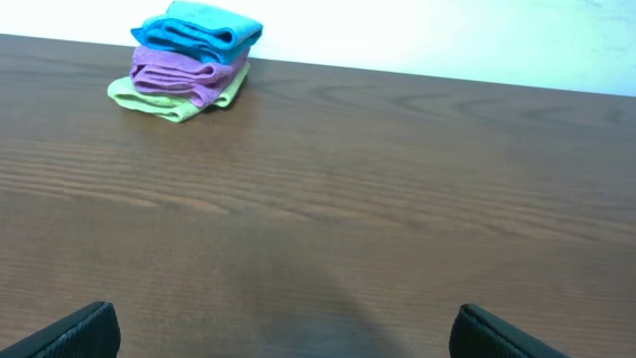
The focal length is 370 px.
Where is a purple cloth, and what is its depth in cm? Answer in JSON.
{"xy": [165, 73], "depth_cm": 41.0}
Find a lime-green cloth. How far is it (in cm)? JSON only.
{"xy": [173, 108], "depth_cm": 42.1}
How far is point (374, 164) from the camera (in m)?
0.400
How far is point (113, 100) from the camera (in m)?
0.449
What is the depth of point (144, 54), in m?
0.421
